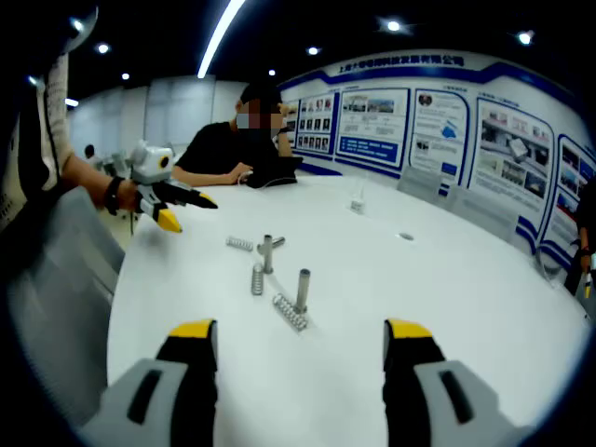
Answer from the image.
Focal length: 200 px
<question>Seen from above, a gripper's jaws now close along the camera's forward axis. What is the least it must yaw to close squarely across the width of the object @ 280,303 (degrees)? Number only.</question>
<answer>52</answer>
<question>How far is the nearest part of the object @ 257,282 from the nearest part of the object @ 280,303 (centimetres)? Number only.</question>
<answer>2.0</answer>
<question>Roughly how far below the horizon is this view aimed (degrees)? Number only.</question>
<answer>23</answer>
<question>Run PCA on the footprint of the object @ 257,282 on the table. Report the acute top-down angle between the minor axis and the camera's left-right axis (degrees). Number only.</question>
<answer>10</answer>
